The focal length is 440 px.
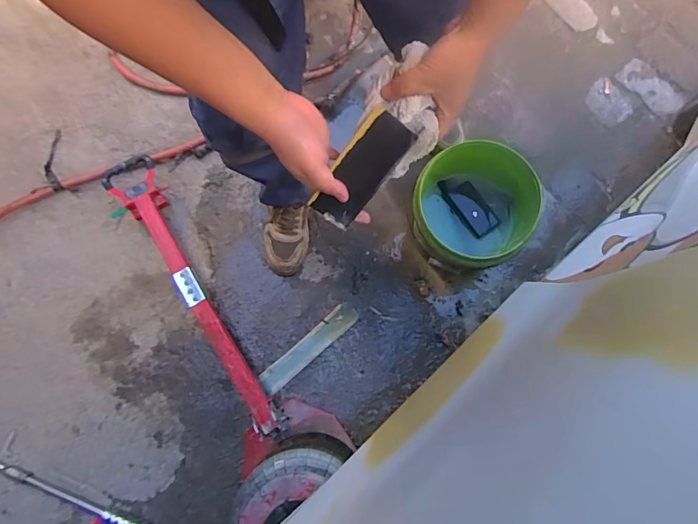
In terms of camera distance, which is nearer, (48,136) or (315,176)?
(315,176)

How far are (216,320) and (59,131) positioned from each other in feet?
2.348

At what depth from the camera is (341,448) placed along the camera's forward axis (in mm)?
890

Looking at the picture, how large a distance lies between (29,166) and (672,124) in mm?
1707

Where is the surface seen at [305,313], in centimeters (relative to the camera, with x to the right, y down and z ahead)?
(-10.4, 12.1, 106.0)

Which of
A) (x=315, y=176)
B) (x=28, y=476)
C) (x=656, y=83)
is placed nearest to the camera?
(x=315, y=176)

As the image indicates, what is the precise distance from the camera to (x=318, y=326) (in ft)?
3.446

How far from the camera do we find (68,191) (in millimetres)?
1131

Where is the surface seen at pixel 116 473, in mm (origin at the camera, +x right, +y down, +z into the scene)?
(-478, 434, 942)

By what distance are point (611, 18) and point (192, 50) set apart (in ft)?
4.352

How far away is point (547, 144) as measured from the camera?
1.155 metres

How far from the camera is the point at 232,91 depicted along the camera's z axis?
1.404 ft

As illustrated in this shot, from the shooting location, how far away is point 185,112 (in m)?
1.211

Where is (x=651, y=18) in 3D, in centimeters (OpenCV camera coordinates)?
(87.2, -70.3, 119.1)

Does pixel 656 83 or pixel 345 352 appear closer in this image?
pixel 345 352

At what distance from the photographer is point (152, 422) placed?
976 millimetres

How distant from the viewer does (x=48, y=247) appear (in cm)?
109.2

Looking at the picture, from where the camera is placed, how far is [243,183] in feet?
3.780

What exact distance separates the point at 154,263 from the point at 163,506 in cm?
51.7

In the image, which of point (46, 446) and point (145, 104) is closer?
point (46, 446)

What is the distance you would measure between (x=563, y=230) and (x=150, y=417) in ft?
3.540

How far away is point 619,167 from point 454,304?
23.15 inches

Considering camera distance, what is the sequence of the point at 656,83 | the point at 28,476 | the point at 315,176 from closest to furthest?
the point at 315,176
the point at 28,476
the point at 656,83
